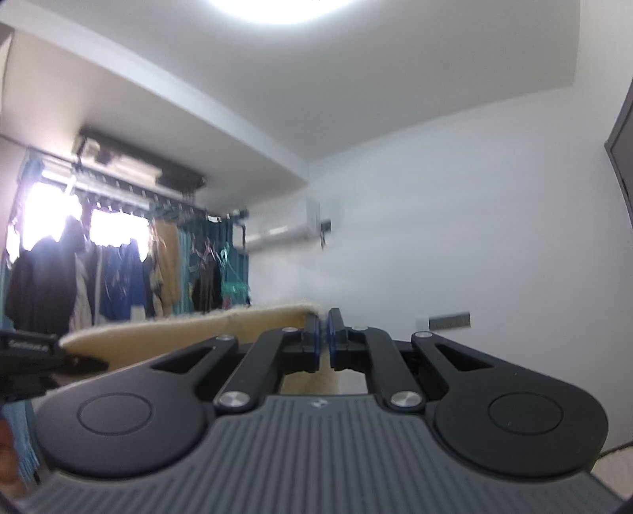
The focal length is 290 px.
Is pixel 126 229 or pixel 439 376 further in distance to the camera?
pixel 126 229

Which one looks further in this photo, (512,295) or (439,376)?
(512,295)

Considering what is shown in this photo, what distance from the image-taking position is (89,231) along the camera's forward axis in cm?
137.5

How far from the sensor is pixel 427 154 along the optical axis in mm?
1775

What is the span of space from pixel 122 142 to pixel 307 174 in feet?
4.755

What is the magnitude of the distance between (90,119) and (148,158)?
53.3 cm

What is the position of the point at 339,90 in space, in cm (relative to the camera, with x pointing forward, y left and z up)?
(153.6, -9.4, 93.4)

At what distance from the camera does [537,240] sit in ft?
4.228

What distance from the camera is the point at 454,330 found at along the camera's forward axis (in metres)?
1.486

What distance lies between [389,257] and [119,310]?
5.368 feet

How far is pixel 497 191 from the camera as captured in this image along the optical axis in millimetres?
1467

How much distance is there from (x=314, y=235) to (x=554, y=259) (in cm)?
161.1

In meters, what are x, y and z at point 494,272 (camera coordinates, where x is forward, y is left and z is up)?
(1.411, -0.933, -0.121)

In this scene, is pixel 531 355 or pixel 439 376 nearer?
pixel 439 376

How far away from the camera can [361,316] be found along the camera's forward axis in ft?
6.070

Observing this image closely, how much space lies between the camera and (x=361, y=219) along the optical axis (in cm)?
198.1

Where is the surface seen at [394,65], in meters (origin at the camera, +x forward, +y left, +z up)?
(1.328, -0.381, 1.000)

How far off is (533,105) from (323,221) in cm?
172.2

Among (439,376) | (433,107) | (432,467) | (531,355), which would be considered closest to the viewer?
(432,467)

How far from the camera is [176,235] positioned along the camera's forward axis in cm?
171.7

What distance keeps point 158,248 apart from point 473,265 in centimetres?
184.0

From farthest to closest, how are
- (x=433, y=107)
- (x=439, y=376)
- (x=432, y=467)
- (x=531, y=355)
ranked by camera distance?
1. (x=433, y=107)
2. (x=531, y=355)
3. (x=439, y=376)
4. (x=432, y=467)

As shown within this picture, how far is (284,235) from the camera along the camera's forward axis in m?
2.251
